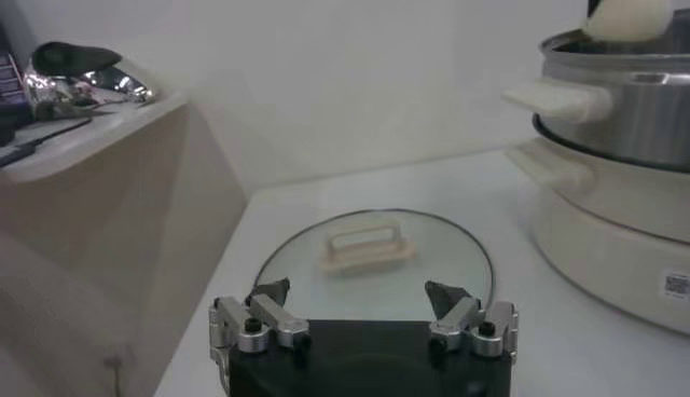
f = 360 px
[request] Let me check the distance from the point at (263, 64) to the cover near (372, 264). A rough figure will do. Write numbers in words.
[reply] thirty-nine centimetres
[request] I'm trying to figure out how much farther back the point at (79, 272) is than the cover near (372, 264). Any idea? A rough figure will do. Write numbers in words.
[reply] thirty-five centimetres
[request] At what distance from the camera does the point at (330, 355) appear? A rough figure will do. Write numbers in words.
[reply] fourteen centimetres
